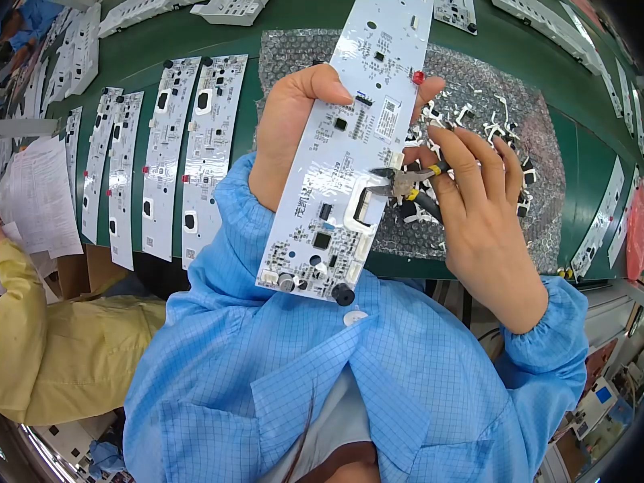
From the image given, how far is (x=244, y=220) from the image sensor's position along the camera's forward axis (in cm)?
17.5

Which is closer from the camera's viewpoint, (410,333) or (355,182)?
(355,182)

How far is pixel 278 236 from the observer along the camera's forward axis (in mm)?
160

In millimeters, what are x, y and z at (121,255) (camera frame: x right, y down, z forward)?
(-387, 29, 364)

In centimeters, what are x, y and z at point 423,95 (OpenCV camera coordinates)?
(8.2, -11.4, 15.8)

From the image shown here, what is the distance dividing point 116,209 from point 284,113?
411mm

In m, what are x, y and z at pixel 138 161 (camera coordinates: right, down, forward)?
(-0.304, -0.135, 0.314)

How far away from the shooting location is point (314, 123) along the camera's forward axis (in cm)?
14.8

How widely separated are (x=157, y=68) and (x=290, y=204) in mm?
361

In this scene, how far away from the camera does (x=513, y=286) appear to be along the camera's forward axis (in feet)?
0.50

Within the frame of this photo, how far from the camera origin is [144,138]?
11.84 inches

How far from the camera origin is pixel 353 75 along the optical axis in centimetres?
14.6

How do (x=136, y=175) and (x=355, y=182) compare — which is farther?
(x=136, y=175)

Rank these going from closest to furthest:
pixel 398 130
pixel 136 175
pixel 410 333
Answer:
pixel 398 130 < pixel 410 333 < pixel 136 175

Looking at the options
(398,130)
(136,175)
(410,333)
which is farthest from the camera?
(136,175)

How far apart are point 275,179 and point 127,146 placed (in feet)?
1.18

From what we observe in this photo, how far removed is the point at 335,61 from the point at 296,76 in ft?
0.11

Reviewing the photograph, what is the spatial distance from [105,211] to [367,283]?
488mm

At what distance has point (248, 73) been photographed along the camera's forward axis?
269 millimetres

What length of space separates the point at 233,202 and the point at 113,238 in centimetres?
38.5

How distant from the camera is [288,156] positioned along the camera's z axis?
14.9 cm

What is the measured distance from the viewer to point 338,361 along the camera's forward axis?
142 mm
